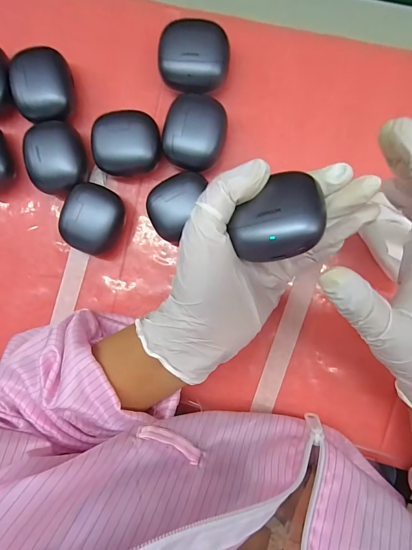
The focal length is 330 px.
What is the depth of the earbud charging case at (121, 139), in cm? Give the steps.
Endpoints: (91, 143), (160, 143)
Real span ~ 5.9 cm
Span in the image = 160 - 91 = 69 px
Distance from the camera = focal length * real span / span in the image = 330 * 5.9 / 69 = 28.2 cm
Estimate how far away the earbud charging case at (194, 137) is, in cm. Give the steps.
Endpoints: (195, 93), (195, 172)
Real span ~ 6.5 cm
Span in the image = 172 - 93 = 79 px
Distance from the camera = focal length * real span / span in the image = 330 * 6.5 / 79 = 27.2 cm
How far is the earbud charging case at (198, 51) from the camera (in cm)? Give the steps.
Endpoints: (195, 18), (195, 93)
Real span ~ 6.1 cm
Span in the image = 93 - 18 = 75 px
Distance from the camera = focal length * real span / span in the image = 330 * 6.1 / 75 = 26.8 cm
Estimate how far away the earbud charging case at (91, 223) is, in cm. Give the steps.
Endpoints: (91, 182), (91, 255)
Real span ~ 6.4 cm
Span in the image = 255 - 182 = 73 px
Distance from the camera = focal length * real span / span in the image = 330 * 6.4 / 73 = 28.9 cm
